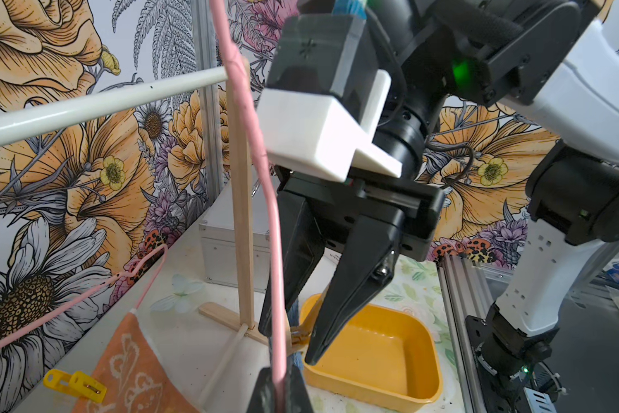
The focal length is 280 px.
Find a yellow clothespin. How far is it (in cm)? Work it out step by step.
Position in the image: (77, 385)
Edge pixels: (45, 374), (105, 392)
Apparent size = √((105 - 45)² + (392 - 374)²) = 63 px
Physical size ≈ 5.3 cm
Distance from the camera = focal length × physical size / apparent size = 280 × 5.3 / 63 = 23.6 cm
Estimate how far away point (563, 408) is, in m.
0.496
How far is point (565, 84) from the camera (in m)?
0.206
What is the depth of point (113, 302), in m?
0.624
